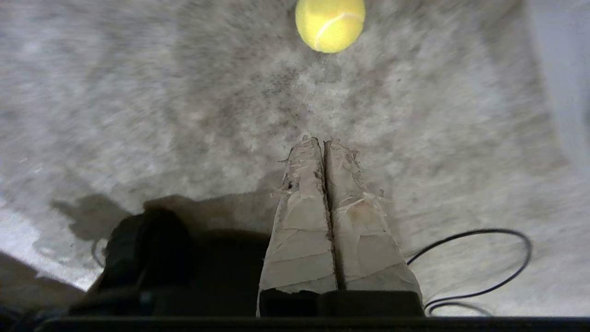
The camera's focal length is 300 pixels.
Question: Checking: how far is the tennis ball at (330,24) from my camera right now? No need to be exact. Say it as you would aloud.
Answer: Twenty-six centimetres.

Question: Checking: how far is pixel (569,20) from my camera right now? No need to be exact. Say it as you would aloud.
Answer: Thirty-one centimetres.

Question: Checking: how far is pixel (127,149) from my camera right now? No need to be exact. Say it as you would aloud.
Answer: Forty-three centimetres.

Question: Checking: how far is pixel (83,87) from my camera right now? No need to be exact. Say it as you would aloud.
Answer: Thirty-seven centimetres.

